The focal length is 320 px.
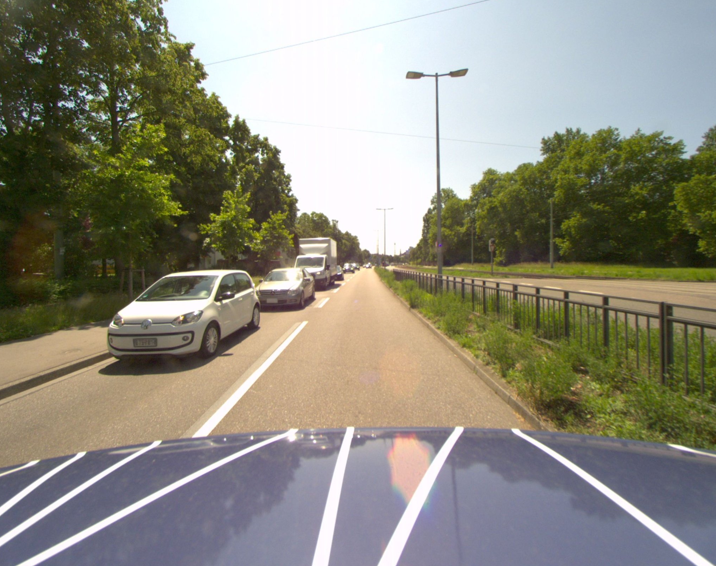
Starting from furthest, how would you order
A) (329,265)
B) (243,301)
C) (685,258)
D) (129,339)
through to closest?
1. (685,258)
2. (329,265)
3. (243,301)
4. (129,339)

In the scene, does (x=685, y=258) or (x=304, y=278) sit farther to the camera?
(x=685, y=258)

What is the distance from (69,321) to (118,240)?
2729 millimetres

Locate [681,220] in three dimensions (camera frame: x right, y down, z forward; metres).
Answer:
(43.83, -8.60, 44.43)

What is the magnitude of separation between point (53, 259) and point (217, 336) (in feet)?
47.4

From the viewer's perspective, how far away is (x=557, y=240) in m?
56.0

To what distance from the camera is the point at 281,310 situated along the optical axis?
469 inches

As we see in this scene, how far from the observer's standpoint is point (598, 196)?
54.1 meters

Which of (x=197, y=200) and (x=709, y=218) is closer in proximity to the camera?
(x=197, y=200)

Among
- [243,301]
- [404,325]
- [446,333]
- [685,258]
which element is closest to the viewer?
[446,333]

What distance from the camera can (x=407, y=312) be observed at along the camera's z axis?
1045 cm

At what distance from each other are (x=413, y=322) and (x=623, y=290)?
551 inches

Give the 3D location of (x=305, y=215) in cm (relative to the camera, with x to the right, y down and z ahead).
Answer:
(-1113, -1400, 6561)

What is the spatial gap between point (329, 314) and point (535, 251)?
202ft

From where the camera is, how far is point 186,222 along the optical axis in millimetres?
25041

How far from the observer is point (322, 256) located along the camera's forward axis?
20.0 metres

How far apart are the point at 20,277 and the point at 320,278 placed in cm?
1229

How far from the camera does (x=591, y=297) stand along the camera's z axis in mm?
14547

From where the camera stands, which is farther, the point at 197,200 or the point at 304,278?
the point at 197,200

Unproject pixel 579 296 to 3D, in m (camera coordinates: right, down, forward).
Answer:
(9.83, 0.61, 14.67)

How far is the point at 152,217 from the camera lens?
10730 millimetres

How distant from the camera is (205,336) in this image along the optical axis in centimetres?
547

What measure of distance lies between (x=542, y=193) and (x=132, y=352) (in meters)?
72.3
